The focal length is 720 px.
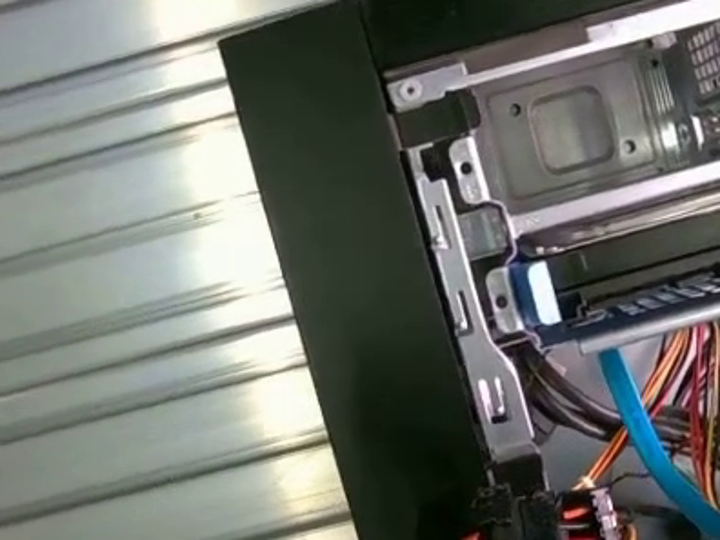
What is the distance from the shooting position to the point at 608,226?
7.51 inches

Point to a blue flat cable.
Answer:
(651, 444)

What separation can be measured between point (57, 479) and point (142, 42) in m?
0.219

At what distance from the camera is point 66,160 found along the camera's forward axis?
0.364 meters

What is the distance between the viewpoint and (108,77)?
14.11 inches

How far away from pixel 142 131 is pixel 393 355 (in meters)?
0.231

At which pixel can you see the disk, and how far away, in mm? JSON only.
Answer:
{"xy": [675, 302], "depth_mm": 193}

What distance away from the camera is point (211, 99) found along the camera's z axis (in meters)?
0.354

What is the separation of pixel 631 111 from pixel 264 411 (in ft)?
0.755

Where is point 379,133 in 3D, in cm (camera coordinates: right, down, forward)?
(0.5, -3.3, 17.2)

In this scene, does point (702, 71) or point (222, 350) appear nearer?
point (702, 71)

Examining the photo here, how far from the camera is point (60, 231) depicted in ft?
1.205

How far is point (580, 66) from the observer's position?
12.93 inches

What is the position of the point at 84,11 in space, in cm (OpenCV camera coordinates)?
(-13.3, -12.6, 35.7)

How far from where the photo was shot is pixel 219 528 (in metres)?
0.372

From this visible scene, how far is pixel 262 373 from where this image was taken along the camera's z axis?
0.363m

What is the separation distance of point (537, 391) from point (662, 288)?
98mm

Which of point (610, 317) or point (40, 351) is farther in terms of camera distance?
point (40, 351)

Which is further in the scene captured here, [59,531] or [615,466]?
[59,531]
